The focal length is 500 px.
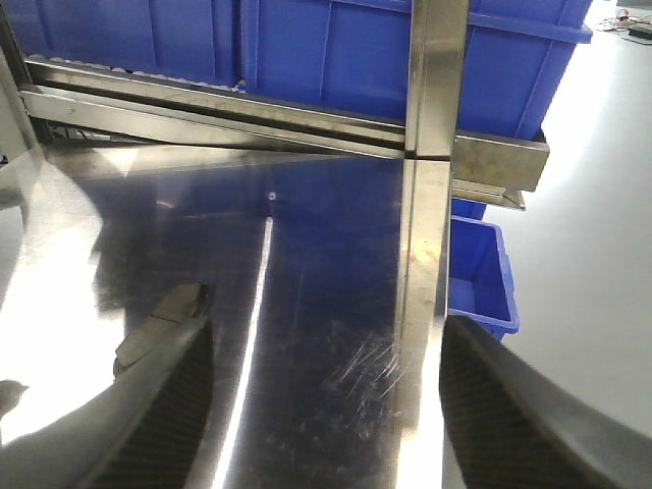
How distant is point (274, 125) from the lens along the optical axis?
2.443ft

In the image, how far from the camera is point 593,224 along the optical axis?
5.833ft

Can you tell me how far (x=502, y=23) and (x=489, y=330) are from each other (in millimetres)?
641

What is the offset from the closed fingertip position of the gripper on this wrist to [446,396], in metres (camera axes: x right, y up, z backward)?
(0.028, -0.009, 0.003)

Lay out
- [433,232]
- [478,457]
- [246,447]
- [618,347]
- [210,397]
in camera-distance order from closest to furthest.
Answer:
[478,457], [210,397], [246,447], [433,232], [618,347]

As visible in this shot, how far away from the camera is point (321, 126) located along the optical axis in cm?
73.6

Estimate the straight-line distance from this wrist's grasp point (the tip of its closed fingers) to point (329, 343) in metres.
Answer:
0.304

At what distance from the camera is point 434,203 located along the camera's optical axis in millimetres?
583

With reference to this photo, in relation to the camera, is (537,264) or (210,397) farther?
(537,264)

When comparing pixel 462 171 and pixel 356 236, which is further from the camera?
pixel 462 171

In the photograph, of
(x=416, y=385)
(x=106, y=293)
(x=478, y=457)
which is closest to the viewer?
(x=478, y=457)

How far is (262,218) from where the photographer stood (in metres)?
0.578

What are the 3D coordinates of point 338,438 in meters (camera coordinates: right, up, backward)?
(0.009, -0.145, -0.347)

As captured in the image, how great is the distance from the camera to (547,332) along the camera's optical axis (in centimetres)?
141.3

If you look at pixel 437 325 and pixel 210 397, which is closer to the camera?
pixel 210 397

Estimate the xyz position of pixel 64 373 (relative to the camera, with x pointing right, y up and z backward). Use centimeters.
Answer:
(-20.5, -11.5, -40.0)

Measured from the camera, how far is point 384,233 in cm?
54.1

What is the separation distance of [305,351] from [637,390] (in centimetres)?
120.2

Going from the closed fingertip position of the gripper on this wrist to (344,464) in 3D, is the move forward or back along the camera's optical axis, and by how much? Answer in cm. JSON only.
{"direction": "forward", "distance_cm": 21.2}

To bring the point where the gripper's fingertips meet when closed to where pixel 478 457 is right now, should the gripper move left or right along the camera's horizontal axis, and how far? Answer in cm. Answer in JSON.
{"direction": "right", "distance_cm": 2.9}

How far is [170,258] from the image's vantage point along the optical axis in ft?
1.700

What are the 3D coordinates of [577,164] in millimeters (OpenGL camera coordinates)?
(1043, 263, -2108)

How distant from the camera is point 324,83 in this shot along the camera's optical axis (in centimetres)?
75.3

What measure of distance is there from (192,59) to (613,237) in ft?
4.993

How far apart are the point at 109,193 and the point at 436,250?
0.406m

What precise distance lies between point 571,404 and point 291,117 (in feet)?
2.259

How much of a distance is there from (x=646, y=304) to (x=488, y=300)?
0.624 meters
